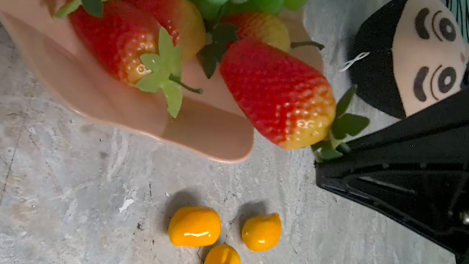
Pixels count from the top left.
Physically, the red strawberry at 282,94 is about 0.061 meters in length.
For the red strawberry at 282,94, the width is 0.037 meters.
